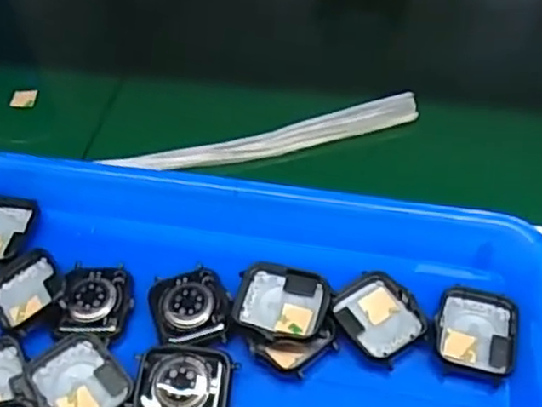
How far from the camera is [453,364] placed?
316 mm

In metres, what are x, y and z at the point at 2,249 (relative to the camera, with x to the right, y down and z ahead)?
(-0.146, 0.025, 0.369)

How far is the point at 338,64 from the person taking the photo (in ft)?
3.66

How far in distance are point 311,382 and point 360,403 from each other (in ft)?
0.08

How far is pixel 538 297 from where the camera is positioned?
31.9cm

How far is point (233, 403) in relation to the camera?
0.31 m

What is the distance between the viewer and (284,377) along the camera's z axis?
31.5 centimetres

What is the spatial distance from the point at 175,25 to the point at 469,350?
7.665 feet

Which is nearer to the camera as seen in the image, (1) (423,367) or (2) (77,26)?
(1) (423,367)

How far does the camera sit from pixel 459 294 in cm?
33.4

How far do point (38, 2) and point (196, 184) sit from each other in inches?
71.97

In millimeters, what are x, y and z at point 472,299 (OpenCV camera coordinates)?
(100, 47, 334)

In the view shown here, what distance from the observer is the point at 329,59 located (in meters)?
1.12

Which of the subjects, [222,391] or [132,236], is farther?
[132,236]

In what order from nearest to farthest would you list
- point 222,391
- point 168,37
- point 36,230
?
point 222,391 → point 36,230 → point 168,37

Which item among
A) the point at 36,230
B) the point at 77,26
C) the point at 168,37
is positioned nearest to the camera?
the point at 36,230

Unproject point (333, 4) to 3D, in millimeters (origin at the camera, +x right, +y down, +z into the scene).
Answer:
(101, -317, 1079)

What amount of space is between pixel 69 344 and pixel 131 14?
2271mm

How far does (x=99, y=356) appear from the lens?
0.32 m

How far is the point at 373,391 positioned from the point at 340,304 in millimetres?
46

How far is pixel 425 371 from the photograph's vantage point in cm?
31.5

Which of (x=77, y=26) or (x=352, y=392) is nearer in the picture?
(x=352, y=392)

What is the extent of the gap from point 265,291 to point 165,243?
3.39 inches
